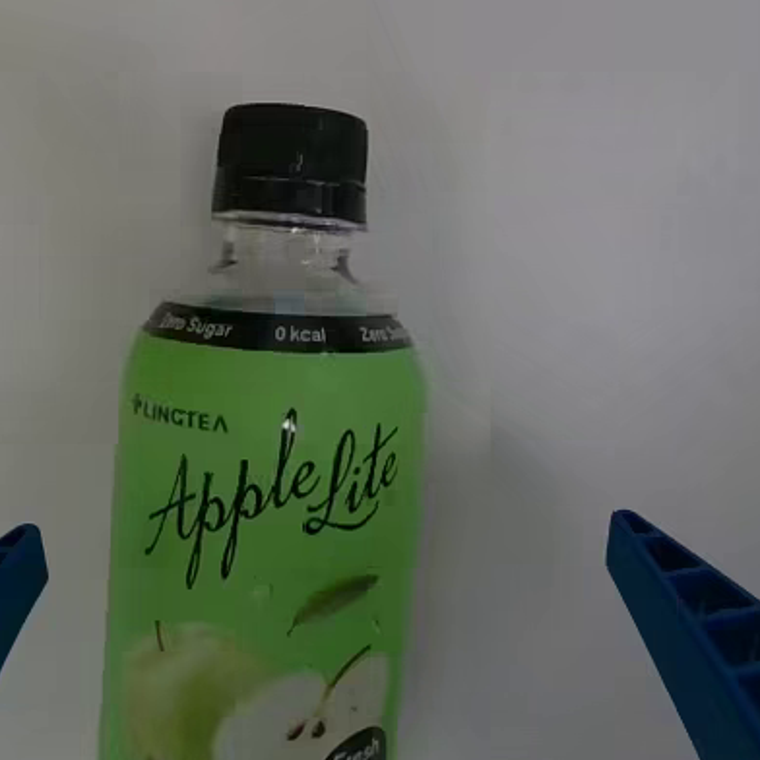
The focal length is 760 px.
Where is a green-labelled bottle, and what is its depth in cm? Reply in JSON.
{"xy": [260, 570], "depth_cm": 12.9}
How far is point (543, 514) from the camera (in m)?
0.189
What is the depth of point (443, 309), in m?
0.186
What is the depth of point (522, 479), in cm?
18.9
